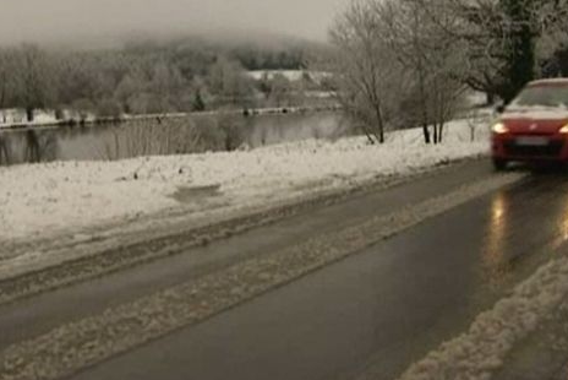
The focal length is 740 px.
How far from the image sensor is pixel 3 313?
5919 millimetres

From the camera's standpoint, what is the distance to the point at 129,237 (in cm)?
888

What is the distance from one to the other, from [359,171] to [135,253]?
7850mm

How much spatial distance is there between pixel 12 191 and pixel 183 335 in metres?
9.87

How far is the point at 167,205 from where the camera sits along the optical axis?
451 inches

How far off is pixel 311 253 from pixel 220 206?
3.80 m

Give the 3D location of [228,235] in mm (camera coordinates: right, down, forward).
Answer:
(-651, 537, 8733)

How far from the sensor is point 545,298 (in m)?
5.65

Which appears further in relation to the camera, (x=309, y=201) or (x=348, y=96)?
(x=348, y=96)

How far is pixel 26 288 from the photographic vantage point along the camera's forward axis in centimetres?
663

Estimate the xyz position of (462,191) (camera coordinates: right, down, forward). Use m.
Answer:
(2.77, 0.03, 11.51)

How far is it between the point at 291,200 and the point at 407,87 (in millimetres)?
29441

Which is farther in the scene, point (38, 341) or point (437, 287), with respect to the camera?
point (437, 287)

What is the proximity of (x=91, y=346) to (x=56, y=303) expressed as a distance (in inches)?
49.2

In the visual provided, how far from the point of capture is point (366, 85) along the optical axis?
38.2 meters

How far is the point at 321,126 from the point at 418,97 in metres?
18.6

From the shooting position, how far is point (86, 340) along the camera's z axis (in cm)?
515

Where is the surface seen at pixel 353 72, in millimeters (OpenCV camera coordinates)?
(3634, -6142, 38848)

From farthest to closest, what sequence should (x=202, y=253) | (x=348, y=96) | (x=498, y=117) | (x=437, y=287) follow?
1. (x=348, y=96)
2. (x=498, y=117)
3. (x=202, y=253)
4. (x=437, y=287)

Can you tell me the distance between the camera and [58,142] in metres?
56.2

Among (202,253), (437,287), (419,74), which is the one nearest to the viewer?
(437,287)

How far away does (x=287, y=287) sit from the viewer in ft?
20.8

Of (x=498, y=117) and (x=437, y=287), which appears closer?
(x=437, y=287)
